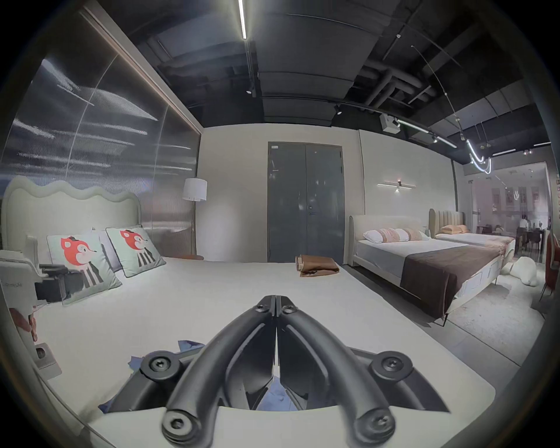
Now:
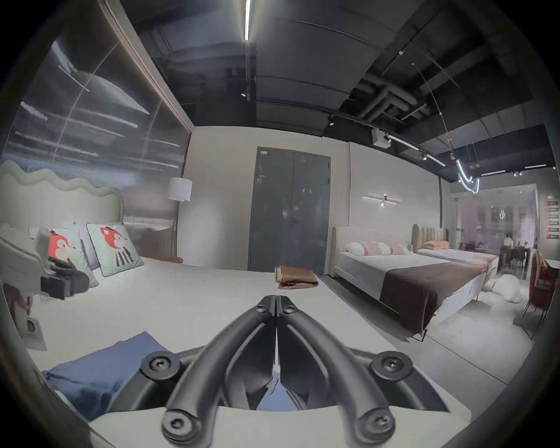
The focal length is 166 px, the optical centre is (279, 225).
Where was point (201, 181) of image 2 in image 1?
[216, 180]
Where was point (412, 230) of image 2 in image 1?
[428, 215]
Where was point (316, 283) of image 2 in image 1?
[337, 269]
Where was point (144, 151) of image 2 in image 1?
[156, 157]
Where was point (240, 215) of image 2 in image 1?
[257, 211]
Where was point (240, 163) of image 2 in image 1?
[252, 160]
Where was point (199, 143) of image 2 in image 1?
[209, 143]
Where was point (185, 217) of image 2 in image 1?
[202, 217]
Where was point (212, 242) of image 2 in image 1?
[231, 239]
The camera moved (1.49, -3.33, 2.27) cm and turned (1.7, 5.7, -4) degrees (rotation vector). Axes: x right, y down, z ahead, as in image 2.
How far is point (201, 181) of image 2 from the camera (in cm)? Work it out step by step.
Match in image 1: (216, 180)
Lens distortion: too large to triangulate
Estimated depth ≈ 277.1 cm
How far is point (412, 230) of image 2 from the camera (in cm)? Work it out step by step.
Match in image 1: (428, 215)
Lens distortion: too large to triangulate
Estimated depth ≈ 332.3 cm
